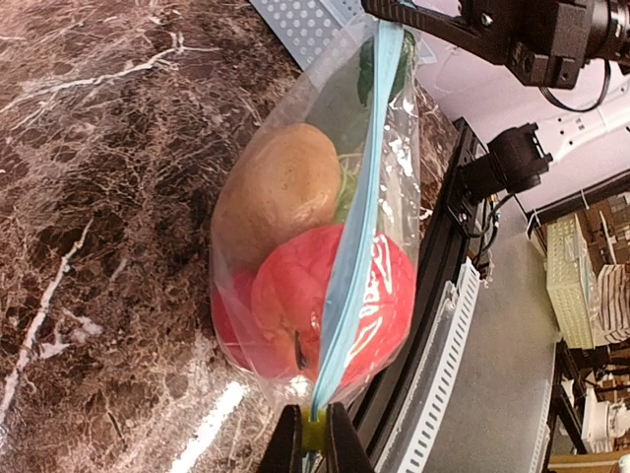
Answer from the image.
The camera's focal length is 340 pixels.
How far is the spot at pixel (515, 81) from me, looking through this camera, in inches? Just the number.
20
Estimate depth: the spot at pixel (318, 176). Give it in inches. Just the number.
5
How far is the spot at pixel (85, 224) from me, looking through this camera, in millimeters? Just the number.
187
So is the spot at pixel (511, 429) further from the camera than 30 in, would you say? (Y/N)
N
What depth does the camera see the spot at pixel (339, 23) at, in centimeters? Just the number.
29
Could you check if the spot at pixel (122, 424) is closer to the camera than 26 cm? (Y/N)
Y
